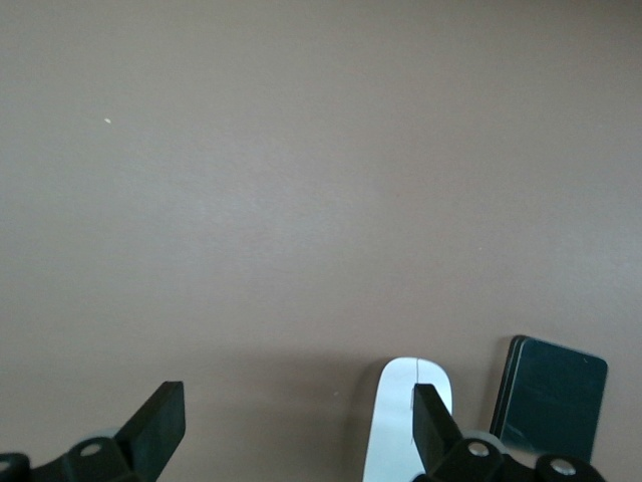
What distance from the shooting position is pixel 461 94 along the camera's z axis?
321 millimetres

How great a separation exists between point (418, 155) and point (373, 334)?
148mm

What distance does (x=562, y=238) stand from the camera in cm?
31.6

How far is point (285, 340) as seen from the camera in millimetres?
296

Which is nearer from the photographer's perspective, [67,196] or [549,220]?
[67,196]

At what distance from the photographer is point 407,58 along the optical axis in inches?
12.65

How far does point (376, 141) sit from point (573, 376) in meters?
0.240

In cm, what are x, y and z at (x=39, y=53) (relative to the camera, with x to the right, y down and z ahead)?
(-22.4, -15.1, 30.4)

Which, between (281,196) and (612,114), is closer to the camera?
(281,196)

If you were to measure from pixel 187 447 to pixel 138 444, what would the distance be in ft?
0.648

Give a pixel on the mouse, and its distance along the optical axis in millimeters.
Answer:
(397, 423), 278 millimeters

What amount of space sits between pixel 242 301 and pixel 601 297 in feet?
0.947

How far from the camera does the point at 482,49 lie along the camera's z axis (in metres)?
0.326

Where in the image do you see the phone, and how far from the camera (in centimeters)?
(552, 406), 29.8 centimeters

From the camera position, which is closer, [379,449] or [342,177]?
[379,449]

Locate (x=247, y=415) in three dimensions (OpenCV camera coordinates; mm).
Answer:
(-57, 127, 289)

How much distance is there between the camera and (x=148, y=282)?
0.293m

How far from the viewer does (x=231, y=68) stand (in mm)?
312

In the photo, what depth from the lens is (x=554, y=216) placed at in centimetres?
31.7
